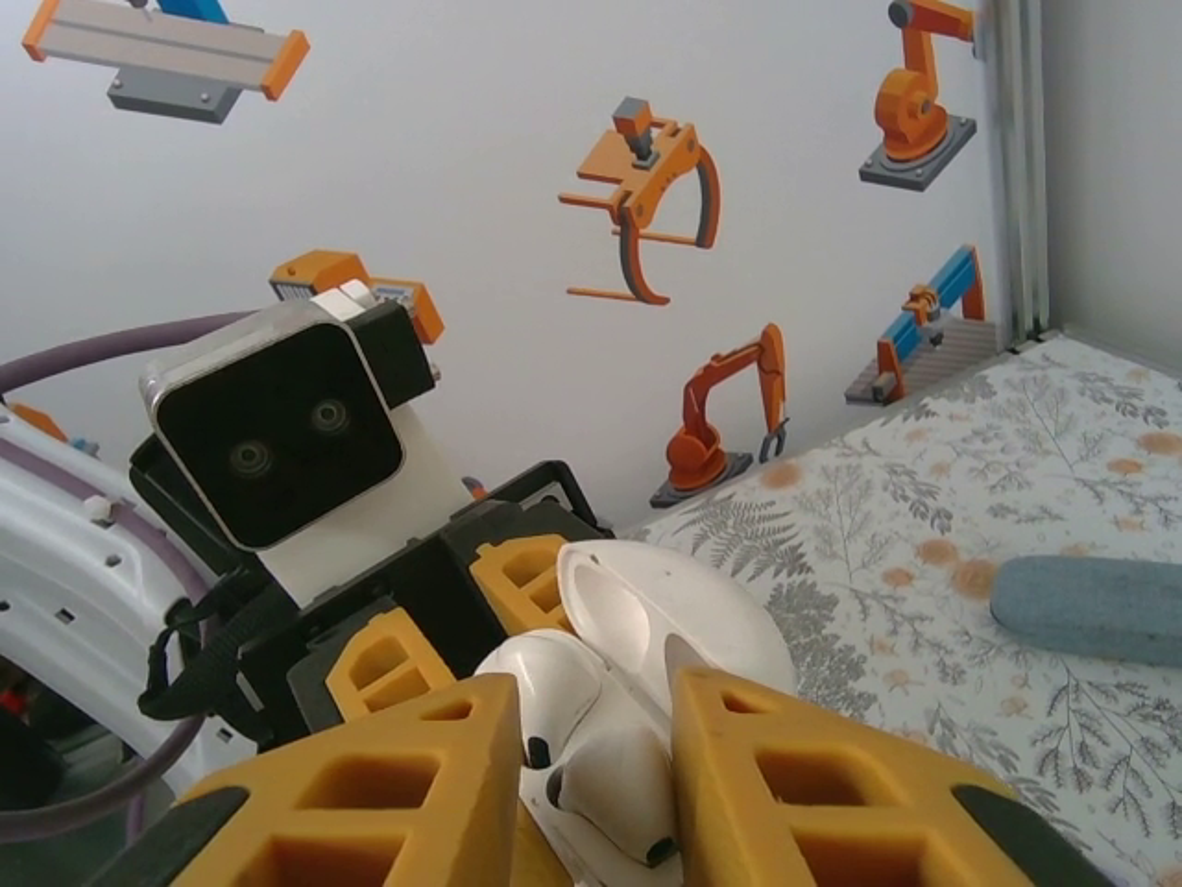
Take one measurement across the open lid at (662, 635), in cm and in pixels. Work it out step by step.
Real size ≈ 1.9 cm
Edge pixels: (629, 673), (719, 573)
Apparent size = sqrt((719 - 629)^2 + (673 - 573)^2) = 135 px
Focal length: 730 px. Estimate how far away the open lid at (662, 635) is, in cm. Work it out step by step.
Depth = focal length * real size / apparent size = 730 * 1.9 / 135 = 10.3 cm
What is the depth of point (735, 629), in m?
0.095
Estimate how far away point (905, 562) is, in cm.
56.8
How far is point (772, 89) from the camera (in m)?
0.650
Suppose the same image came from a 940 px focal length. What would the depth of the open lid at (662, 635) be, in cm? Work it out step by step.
Depth = focal length * real size / apparent size = 940 * 1.9 / 135 = 13.2 cm
